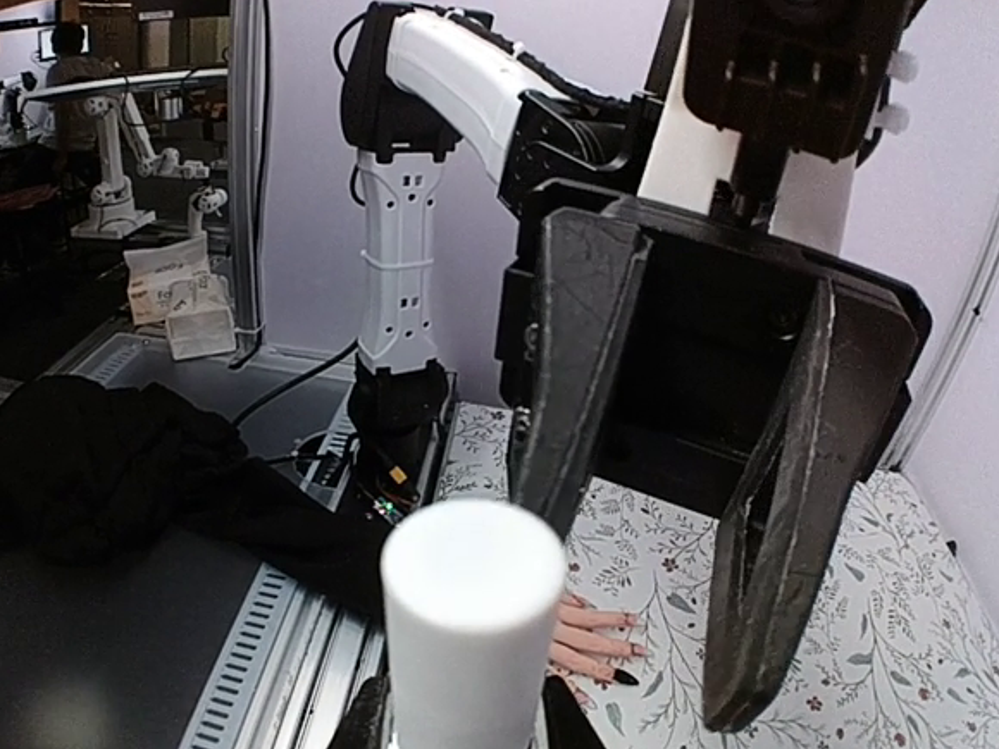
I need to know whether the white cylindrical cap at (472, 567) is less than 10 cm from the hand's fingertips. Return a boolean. true
